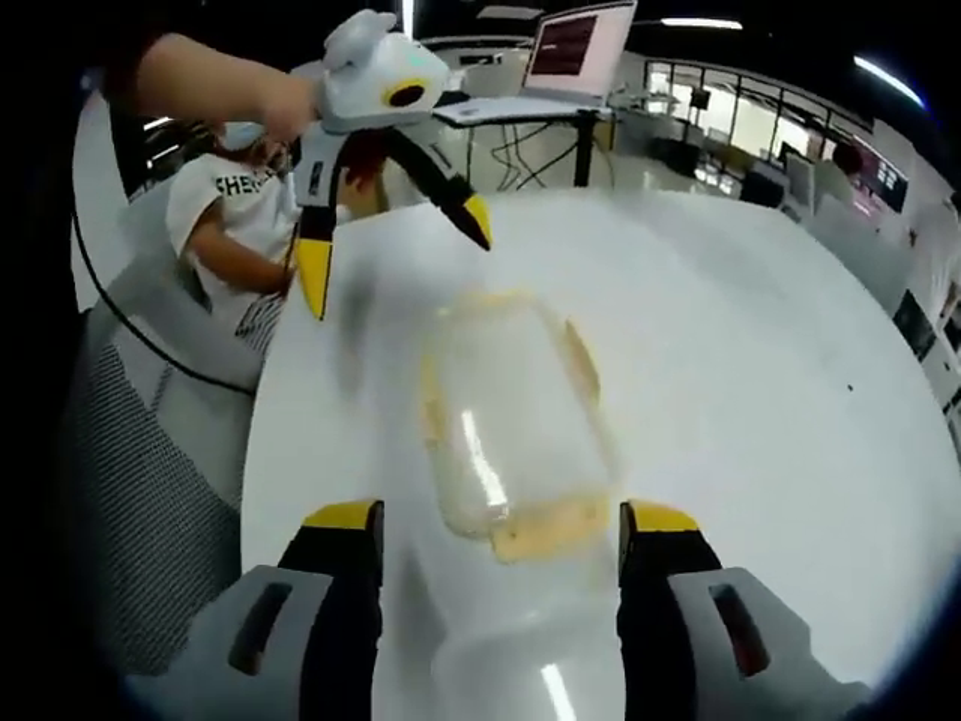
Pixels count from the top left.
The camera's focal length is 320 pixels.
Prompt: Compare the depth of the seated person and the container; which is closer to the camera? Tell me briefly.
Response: The container, by the look of it.

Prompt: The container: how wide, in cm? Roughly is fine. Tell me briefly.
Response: I'd estimate 11 cm.

